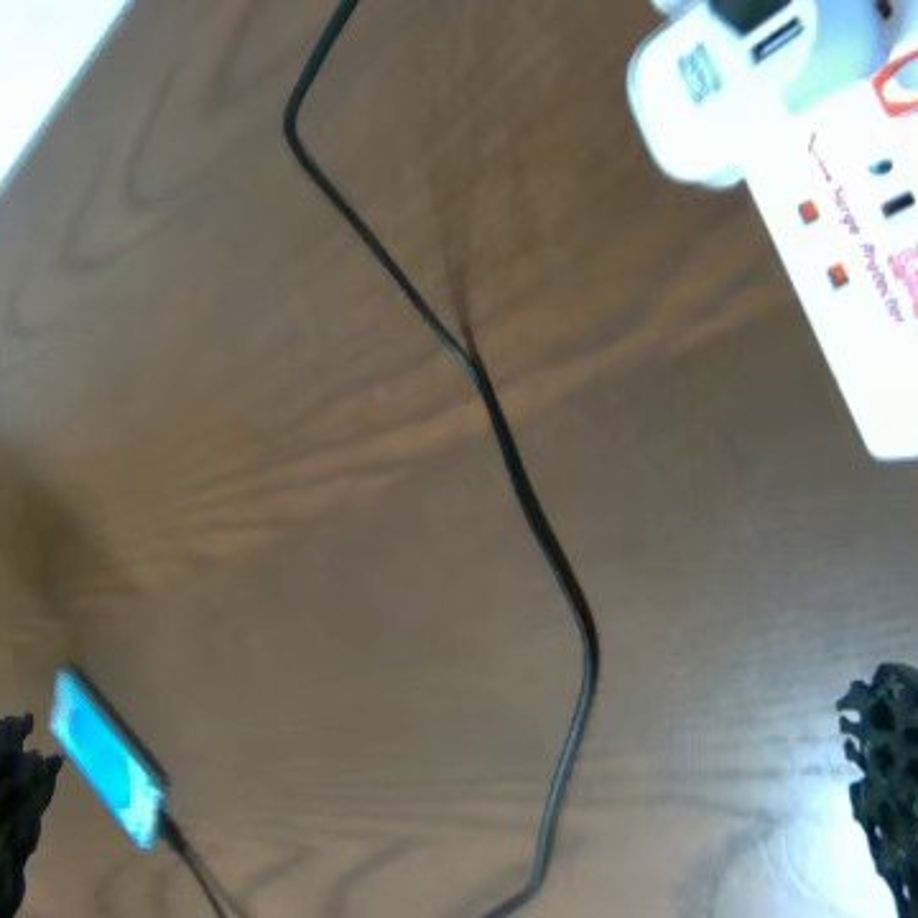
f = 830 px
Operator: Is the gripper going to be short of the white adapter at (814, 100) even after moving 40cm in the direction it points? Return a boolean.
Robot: False
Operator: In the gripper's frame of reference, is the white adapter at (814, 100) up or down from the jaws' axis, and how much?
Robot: 6.6cm up
